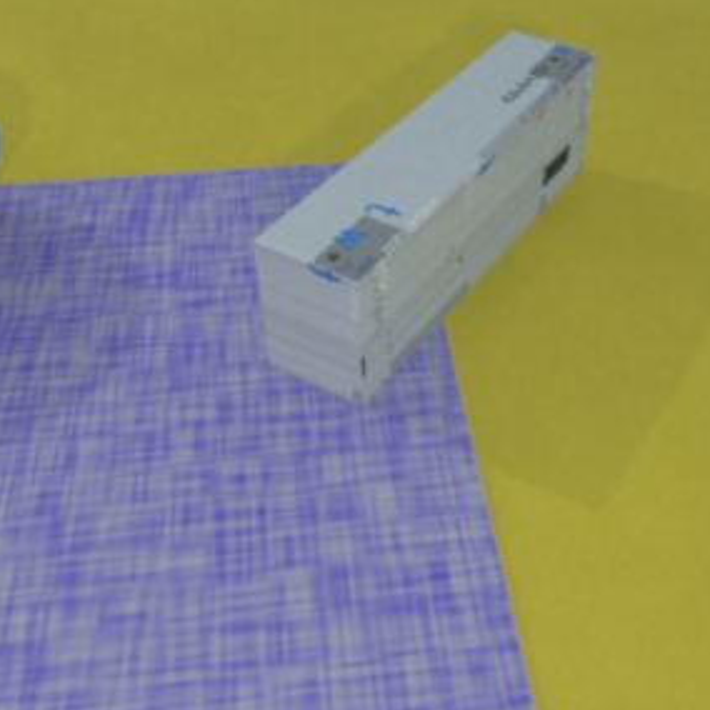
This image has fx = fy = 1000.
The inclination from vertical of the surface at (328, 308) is 0°.
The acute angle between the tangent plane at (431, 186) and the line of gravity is 89°.
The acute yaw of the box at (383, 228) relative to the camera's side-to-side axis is 56°.
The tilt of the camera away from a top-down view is 47°.
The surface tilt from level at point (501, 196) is 90°.
